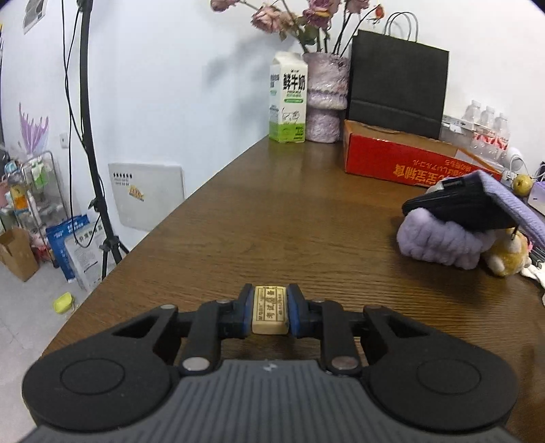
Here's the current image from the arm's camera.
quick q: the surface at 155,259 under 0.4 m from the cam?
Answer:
yep
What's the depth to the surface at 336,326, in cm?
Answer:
The surface at 336,326 sits about 8.0 cm away.
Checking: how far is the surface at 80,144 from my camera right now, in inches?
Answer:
Approximately 37.7 in.
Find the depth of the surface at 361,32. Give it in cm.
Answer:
The surface at 361,32 sits about 46.5 cm away.
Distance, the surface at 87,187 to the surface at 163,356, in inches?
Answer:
Approximately 54.8 in.
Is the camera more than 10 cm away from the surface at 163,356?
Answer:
nope
